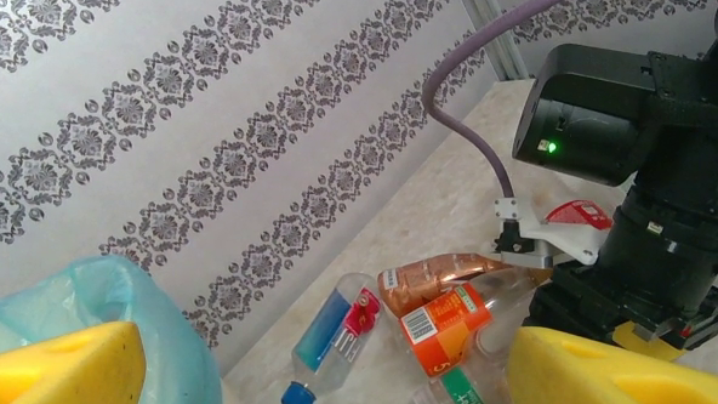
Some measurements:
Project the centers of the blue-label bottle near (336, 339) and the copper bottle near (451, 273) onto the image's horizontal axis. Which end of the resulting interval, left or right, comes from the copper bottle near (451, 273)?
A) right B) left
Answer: A) right
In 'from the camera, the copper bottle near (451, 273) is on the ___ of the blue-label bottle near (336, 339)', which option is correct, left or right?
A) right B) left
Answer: A) right
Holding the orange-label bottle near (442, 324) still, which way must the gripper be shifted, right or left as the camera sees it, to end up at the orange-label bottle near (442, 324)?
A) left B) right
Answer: B) right
